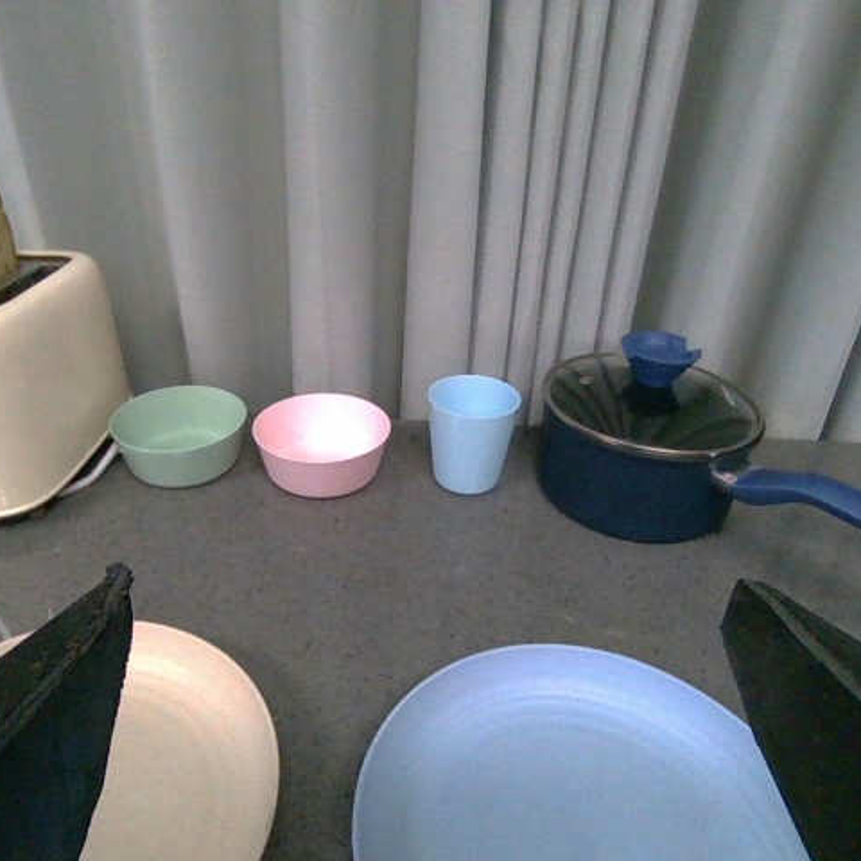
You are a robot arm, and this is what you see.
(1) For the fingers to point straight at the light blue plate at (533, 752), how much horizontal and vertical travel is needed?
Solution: 3.3 in right / 10.7 in down.
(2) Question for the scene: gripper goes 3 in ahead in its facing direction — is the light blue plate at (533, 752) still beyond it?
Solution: Yep.
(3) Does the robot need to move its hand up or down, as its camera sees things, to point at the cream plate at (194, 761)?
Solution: Down.
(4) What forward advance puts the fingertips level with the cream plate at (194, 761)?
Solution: Around 6.5 in.
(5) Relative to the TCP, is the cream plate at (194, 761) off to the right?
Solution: Nope.
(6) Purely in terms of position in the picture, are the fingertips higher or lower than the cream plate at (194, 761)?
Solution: Higher.
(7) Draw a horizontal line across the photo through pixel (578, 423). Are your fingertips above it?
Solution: Nope.
